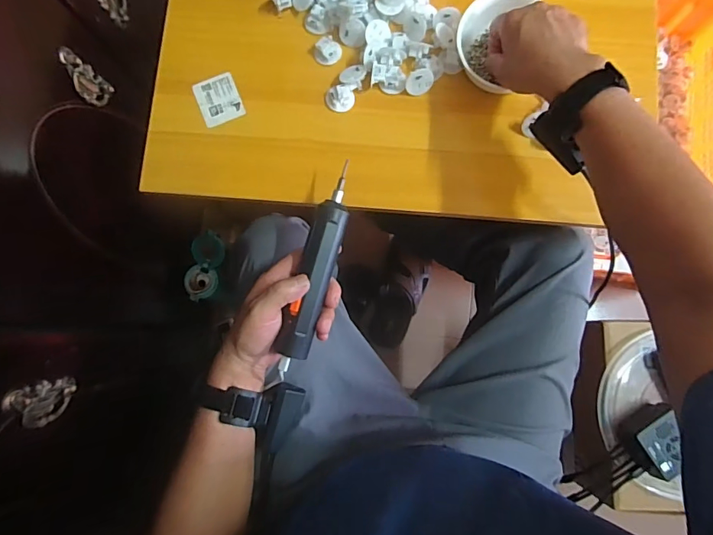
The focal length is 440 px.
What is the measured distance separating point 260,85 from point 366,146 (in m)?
0.15

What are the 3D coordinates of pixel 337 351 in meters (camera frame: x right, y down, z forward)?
(-0.023, 0.101, 0.529)

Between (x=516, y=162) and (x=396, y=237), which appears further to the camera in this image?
(x=396, y=237)

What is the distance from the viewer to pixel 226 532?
0.42 m

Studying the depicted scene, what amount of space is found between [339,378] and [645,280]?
331mm

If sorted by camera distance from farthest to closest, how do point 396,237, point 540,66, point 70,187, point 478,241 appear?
point 396,237, point 478,241, point 70,187, point 540,66

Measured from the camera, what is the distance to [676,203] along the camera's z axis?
321 millimetres

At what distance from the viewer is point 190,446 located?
42.6 centimetres

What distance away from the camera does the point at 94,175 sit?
54.3 centimetres

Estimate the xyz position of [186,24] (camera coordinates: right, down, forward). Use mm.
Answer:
(-209, -299, 536)

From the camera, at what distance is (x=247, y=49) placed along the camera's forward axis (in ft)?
1.77

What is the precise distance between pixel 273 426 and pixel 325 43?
439 mm

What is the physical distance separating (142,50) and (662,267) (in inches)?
25.55

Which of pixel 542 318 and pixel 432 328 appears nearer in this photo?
pixel 542 318

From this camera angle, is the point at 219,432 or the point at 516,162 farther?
the point at 516,162

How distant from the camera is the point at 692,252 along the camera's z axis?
306 mm

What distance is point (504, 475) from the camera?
0.40 m

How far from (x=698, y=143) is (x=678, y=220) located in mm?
731

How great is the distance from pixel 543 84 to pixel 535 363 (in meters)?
0.33

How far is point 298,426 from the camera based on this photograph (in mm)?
486

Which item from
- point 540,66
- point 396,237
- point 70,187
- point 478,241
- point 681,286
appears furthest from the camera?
point 396,237

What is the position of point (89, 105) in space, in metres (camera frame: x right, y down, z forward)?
(-0.309, -0.188, 0.505)

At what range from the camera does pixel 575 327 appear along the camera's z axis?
0.57m
